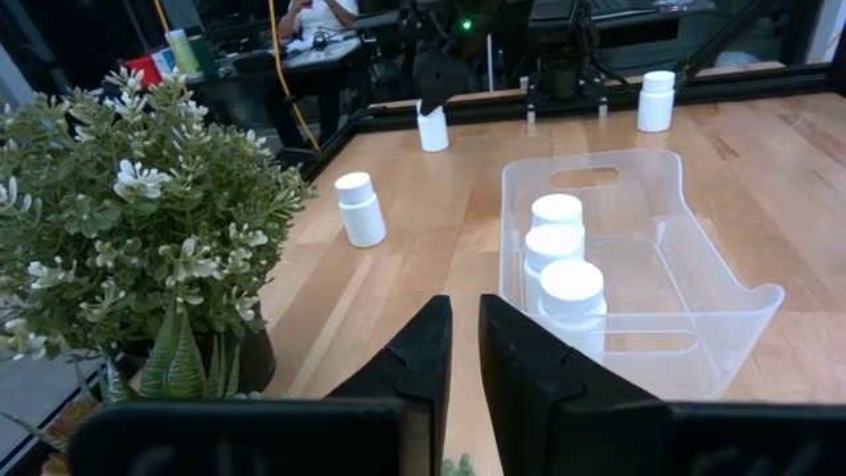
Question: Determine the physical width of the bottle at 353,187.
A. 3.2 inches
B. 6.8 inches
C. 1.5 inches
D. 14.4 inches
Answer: C

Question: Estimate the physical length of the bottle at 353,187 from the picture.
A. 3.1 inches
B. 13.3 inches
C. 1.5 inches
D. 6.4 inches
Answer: A

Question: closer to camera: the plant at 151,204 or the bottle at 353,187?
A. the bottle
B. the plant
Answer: B

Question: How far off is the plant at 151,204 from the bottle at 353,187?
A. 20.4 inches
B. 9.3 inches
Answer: B

